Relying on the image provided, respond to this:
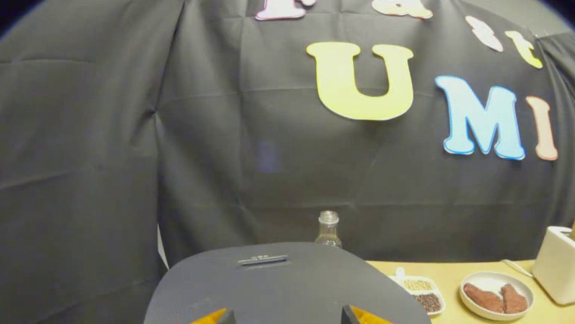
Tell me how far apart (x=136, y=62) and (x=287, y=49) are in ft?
1.80

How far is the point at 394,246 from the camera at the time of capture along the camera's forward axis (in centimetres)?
65.5

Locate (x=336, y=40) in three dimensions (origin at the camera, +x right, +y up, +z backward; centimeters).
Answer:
(15.9, 47.4, -71.3)

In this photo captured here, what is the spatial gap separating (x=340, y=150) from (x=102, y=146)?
0.72 metres

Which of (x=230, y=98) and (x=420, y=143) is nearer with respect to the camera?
(x=420, y=143)

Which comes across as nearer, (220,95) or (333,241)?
(333,241)

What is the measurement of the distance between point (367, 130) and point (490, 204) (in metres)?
0.51

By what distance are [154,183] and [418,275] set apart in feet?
2.95

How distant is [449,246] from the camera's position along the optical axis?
0.61 metres

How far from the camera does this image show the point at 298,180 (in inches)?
27.89

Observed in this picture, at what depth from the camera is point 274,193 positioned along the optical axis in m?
0.72

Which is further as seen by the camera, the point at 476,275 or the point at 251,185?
the point at 251,185

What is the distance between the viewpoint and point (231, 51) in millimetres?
786

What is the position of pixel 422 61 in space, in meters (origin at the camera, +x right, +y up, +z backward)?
(0.431, 0.402, -0.648)

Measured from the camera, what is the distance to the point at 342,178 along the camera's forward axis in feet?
2.25

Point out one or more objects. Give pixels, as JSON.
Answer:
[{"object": "rice cooker", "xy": [290, 287]}]

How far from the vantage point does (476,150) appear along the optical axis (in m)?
0.60

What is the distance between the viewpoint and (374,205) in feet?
2.19
